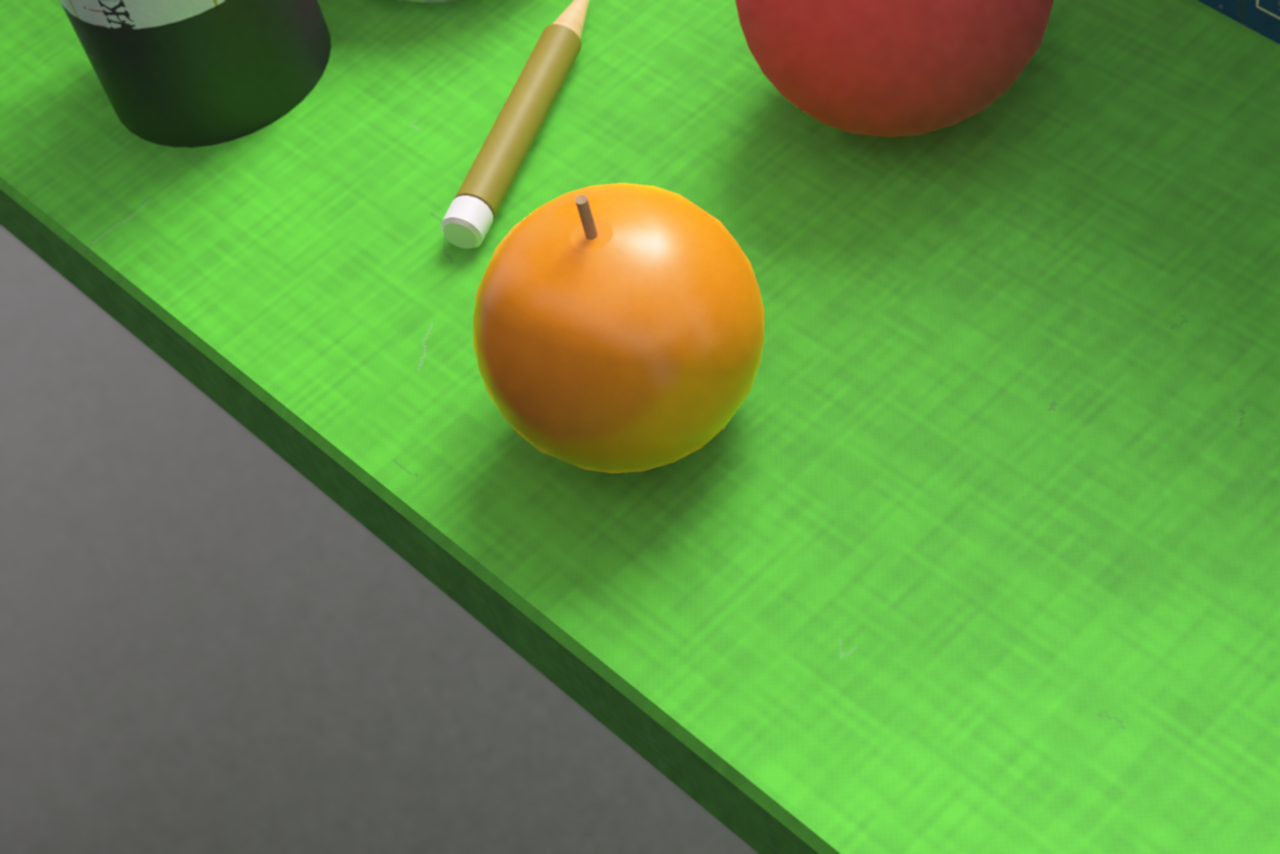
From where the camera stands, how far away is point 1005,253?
489mm

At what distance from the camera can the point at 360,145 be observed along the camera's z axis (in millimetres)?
551

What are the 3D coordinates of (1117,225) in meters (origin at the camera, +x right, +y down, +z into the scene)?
(0.105, -0.045, 0.488)

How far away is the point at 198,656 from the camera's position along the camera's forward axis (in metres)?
1.583

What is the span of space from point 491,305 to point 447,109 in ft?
0.412

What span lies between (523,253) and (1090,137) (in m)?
0.146

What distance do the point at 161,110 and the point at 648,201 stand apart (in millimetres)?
168

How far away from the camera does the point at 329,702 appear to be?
5.039ft

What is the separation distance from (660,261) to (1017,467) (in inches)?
3.37

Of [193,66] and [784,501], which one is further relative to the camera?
[193,66]

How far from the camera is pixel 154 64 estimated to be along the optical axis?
541mm

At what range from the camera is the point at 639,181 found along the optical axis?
0.525 m

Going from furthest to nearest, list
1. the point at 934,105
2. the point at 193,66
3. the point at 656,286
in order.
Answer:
the point at 193,66 > the point at 934,105 > the point at 656,286

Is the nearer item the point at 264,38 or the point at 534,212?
the point at 534,212

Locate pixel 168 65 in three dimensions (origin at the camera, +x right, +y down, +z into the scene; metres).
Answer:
(-0.116, -0.089, 0.541)

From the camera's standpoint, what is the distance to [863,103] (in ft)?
1.593

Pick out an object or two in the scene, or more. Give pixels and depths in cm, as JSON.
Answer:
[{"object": "pen", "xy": [515, 130], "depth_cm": 53.0}]

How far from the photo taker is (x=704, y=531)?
1.495ft
